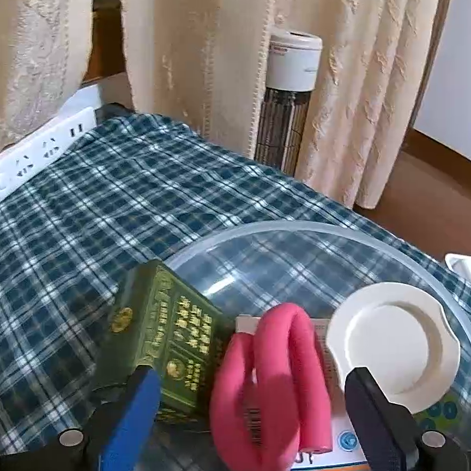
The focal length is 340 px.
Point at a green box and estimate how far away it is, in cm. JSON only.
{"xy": [170, 341], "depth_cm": 14.4}
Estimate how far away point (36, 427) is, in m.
0.156
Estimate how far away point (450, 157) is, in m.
2.019
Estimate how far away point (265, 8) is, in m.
0.341
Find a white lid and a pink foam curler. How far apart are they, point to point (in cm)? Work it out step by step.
White lid: pixel (397, 346), depth ≈ 14.6 cm
Pink foam curler: pixel (270, 393), depth ≈ 13.2 cm
Gap across the image ≈ 6.3 cm
Depth gap = 14.6 − 13.2 = 1.4 cm
Distance = √(gap across the image² + depth gap²) = √(6.3² + 1.4²) = 6.5 cm
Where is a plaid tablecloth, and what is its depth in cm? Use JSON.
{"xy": [42, 262], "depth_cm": 23.5}
